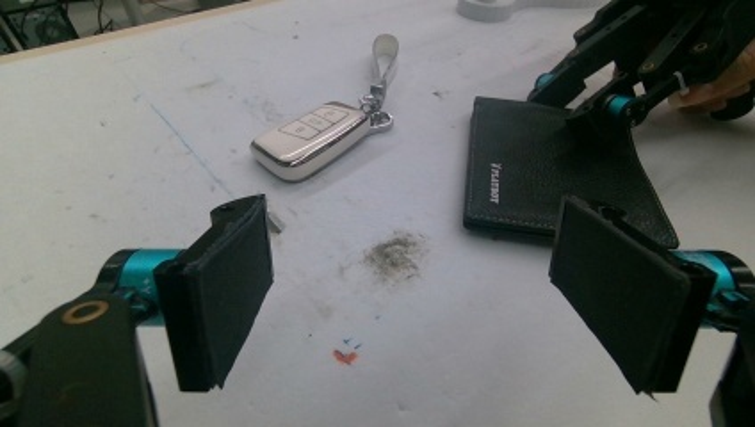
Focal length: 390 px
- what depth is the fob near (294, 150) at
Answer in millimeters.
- Around 214 millimeters
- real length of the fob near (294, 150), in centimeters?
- Around 7.1 centimeters
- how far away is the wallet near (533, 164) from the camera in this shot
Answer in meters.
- Around 0.216 meters
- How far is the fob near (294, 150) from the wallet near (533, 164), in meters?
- Around 0.133 meters
